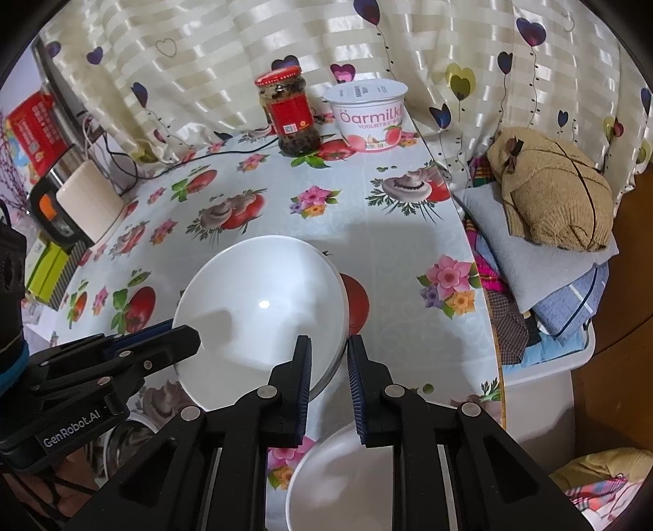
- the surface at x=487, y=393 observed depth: 13 centimeters
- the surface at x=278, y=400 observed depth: 7 centimeters
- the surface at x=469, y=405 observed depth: 6 centimeters
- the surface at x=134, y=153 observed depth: 41 centimeters
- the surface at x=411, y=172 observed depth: 27 centimeters
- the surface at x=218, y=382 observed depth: 13 centimeters
